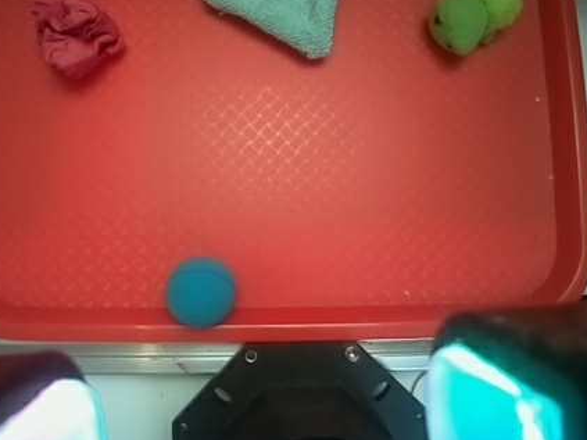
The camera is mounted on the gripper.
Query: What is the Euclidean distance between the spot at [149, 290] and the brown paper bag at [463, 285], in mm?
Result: I don't see the brown paper bag anywhere in the frame.
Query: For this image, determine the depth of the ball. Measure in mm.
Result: The camera is 250 millimeters from the ball.
